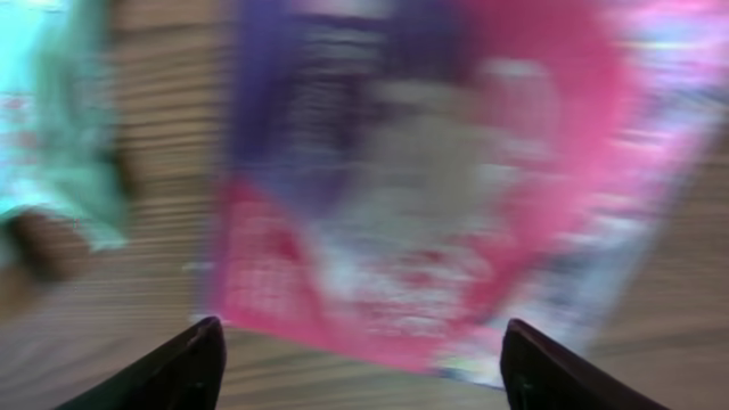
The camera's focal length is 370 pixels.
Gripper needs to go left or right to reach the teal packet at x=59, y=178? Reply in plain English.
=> Relative to my fingers, the teal packet at x=59, y=178 is on my left.
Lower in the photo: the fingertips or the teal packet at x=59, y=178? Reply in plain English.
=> The fingertips are lower in the photo.
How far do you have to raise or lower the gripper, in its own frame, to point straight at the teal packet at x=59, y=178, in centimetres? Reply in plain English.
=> The up/down offset of the teal packet at x=59, y=178 from the tool axis, in the gripper frame, is 2.3 centimetres up.
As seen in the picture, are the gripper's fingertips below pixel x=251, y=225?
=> Yes.
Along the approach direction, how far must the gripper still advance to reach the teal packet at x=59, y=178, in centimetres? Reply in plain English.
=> Along the gripper's pointing direction, the teal packet at x=59, y=178 lies ahead of the fingertips by 5.6 centimetres.
